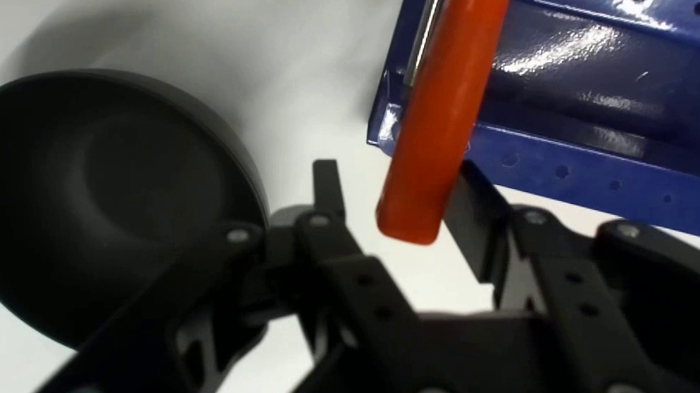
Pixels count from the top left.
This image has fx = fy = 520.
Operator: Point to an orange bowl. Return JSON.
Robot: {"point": null}
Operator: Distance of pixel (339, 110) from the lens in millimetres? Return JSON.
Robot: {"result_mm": 335}
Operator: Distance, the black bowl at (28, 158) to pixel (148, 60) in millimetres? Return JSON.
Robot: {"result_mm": 99}
